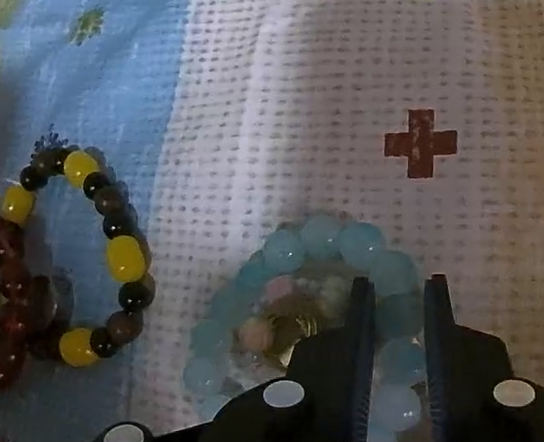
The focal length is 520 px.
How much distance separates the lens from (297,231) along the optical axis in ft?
0.463

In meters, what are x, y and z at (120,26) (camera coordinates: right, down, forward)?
(-0.064, -0.074, 0.191)

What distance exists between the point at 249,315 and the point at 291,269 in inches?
0.67

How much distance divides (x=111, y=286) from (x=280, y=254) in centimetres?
6.0

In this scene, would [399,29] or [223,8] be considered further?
[223,8]

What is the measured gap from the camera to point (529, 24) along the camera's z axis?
133 mm

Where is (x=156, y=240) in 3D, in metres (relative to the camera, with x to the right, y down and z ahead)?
(-0.036, 0.006, 0.158)

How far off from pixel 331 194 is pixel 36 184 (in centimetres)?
11.6

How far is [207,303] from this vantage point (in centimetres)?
14.7

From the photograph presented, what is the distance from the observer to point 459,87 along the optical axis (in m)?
0.136

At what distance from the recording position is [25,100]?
201 mm

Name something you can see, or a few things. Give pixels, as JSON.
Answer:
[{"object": "pale blue bead bracelet", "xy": [325, 246]}]

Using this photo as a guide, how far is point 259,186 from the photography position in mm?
150

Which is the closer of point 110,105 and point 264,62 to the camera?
point 264,62

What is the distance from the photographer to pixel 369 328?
4.15 inches

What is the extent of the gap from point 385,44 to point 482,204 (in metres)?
0.058

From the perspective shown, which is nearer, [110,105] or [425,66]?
[425,66]

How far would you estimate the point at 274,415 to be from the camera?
7.6cm
